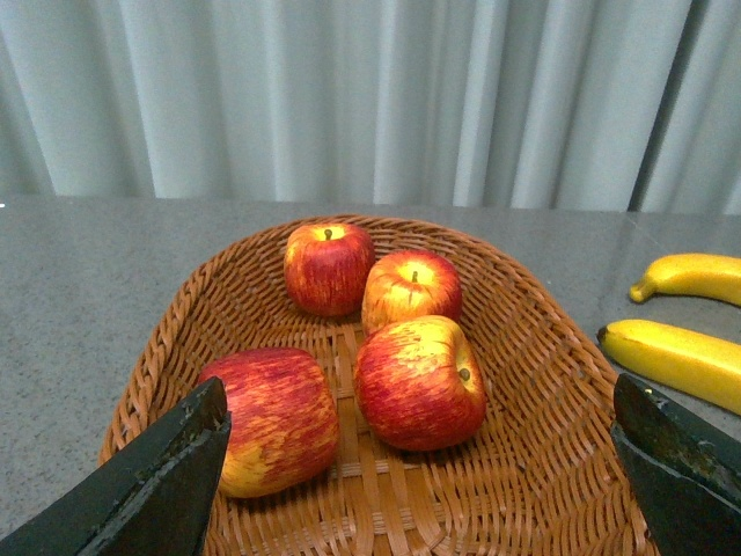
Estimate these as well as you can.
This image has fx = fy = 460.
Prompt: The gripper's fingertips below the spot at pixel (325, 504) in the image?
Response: No.

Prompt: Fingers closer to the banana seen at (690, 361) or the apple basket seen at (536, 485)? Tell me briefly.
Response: Should be the apple basket.

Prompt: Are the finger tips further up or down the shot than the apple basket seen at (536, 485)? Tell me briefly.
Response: The finger tips are further up in the shot.

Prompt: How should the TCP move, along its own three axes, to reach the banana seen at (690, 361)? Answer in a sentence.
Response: Move 8.1 inches to the right, 5.0 inches down and 6.3 inches forward.

